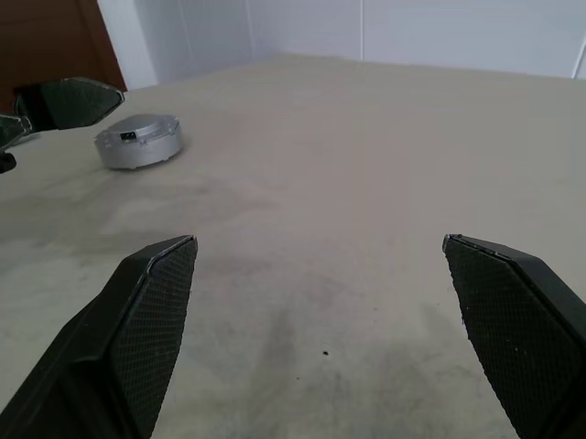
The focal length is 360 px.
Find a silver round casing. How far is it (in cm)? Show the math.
Pixel: (139, 141)
Opposite edges: (98, 151), (180, 130)
Size in the image = √((180 - 98)² + (151 - 130)²) = 85 px
Actual size ≈ 9.0 cm
Depth = focal length · actual size / size in the image = 360 · 9.0 / 85 = 38.1 cm
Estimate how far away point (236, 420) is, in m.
0.154
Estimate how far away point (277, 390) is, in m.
0.163
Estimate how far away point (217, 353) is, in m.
0.183
